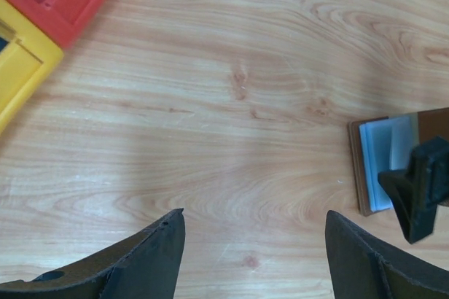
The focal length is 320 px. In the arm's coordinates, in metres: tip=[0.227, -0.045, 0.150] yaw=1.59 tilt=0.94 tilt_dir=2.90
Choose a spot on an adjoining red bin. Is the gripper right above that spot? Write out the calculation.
Adjoining red bin: at (61, 17)
Going straight down, the gripper lands at: (201, 197)
Offset right in the picture ≈ -0.103 m
Offset up in the picture ≈ 0.123 m
Picture right, in the arm's axes = (cos(yaw), sin(yaw)) = (cos(1.59), sin(1.59)) = (-0.019, 1.000)
Picture up, in the arm's axes = (-sin(yaw), cos(yaw)) = (-1.000, -0.019)
Move = offset right · picture right + offset up · picture up = -0.103 · (-0.019, 1.000) + 0.123 · (-1.000, -0.019) = (-0.121, -0.105) m
Target = tip + move = (0.227, -0.045) + (-0.121, -0.105) = (0.106, -0.150) m
Distance to move = √((-0.121)² + (-0.105)²) = 0.160 m
Lined up (within 0.02 m)? 0.160 ≥ 0.02, so no
